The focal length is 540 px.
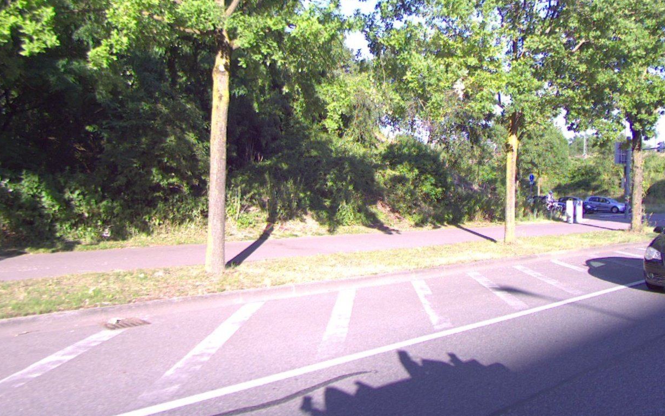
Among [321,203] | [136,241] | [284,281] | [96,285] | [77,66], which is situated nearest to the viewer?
[96,285]

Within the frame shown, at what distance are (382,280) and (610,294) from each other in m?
3.66

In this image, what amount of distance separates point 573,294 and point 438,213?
46.8ft

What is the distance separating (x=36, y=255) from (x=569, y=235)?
1683 cm

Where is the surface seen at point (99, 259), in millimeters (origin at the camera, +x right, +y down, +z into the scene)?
(-4548, 968, 10414)

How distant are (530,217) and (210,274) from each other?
74.6ft

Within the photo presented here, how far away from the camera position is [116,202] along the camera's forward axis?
1369cm

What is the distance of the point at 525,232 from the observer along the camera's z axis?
774 inches

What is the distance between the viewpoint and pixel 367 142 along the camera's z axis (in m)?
28.2

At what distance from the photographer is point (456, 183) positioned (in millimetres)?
28702

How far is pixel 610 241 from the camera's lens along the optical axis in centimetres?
1743

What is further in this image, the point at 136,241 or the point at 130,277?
the point at 136,241

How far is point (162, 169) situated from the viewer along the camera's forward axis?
1528cm

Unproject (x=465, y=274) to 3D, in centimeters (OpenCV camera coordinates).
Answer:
(260, 126, 1076)

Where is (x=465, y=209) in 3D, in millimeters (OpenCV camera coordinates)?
(5786, 58, 23804)

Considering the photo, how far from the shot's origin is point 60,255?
10.9 meters

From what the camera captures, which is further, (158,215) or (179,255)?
(158,215)

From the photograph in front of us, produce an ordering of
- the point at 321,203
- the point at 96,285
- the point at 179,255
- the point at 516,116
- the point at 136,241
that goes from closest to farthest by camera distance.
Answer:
the point at 96,285
the point at 179,255
the point at 136,241
the point at 516,116
the point at 321,203

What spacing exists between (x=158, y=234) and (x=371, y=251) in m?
5.64

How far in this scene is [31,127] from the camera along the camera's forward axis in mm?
18818

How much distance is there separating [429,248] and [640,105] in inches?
540

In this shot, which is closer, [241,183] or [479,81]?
[479,81]

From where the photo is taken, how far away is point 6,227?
12.2 metres
